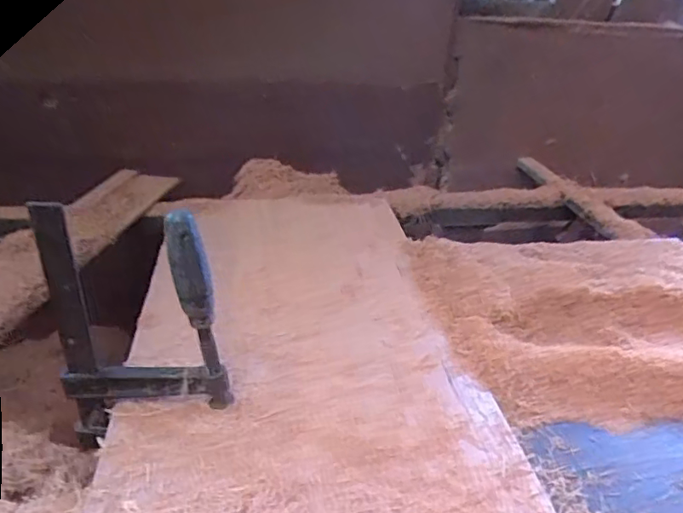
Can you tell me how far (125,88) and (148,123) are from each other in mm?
145

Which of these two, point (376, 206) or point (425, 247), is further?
point (376, 206)

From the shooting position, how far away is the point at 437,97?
1.510m

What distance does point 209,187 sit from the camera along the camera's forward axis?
1818 millimetres

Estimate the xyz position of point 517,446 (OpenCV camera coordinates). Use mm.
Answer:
(172, 186, 562)

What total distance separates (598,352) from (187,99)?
1146 millimetres

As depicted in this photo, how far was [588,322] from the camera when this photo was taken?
0.773m

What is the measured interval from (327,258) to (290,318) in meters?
0.181

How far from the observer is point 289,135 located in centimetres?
162.6

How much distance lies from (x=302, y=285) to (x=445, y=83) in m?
0.889

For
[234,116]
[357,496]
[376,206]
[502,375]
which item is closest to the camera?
[357,496]

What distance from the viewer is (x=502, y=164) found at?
66.03 inches

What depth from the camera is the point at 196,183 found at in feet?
5.955

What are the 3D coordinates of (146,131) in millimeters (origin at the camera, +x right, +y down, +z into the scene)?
(-535, -342, 1573)

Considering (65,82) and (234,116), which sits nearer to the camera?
(65,82)

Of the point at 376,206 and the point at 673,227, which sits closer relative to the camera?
the point at 376,206

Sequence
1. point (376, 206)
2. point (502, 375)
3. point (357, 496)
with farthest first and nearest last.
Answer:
point (376, 206) > point (502, 375) > point (357, 496)

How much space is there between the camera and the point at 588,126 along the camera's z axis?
1.677m

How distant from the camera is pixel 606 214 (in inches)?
47.11

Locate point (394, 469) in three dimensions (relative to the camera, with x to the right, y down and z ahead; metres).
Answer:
(0.049, 0.194, 0.525)

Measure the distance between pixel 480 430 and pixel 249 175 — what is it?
0.780 meters

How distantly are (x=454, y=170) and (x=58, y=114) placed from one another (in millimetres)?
1061

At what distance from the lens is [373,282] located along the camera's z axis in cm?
83.9
